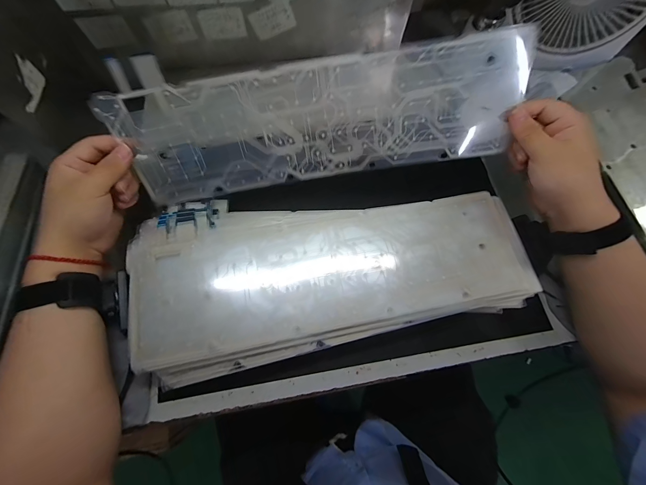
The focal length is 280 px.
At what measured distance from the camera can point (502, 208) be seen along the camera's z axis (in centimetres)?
34.5

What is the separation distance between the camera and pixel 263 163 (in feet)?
1.089

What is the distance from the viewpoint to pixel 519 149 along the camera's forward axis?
1.019 ft

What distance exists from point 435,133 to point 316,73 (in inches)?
5.89

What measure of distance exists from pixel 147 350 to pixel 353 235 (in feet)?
0.822

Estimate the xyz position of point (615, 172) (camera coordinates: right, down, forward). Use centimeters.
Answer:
(39.4, -9.4, 37.4)

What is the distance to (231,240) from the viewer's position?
1.056 ft

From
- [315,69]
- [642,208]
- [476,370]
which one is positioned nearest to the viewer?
[315,69]

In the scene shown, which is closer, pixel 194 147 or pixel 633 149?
pixel 194 147

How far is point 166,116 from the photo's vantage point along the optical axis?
0.285 meters

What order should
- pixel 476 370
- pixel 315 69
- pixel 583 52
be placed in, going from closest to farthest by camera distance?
pixel 315 69
pixel 583 52
pixel 476 370

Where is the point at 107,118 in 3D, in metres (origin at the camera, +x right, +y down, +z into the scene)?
(-0.214, -0.123, 0.275)

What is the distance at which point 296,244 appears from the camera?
32.2 cm

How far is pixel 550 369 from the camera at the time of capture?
1.592ft

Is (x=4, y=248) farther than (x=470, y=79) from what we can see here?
Yes

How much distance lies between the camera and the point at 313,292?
304 mm

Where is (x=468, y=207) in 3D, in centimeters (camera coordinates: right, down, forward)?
(17.8, -4.3, 34.1)

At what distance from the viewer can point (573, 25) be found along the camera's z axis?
430mm

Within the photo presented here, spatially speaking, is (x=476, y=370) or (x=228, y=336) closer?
(x=228, y=336)

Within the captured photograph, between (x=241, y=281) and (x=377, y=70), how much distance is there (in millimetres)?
266

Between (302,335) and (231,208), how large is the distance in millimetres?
191

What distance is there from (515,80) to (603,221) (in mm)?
171

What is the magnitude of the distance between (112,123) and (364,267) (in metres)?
0.300
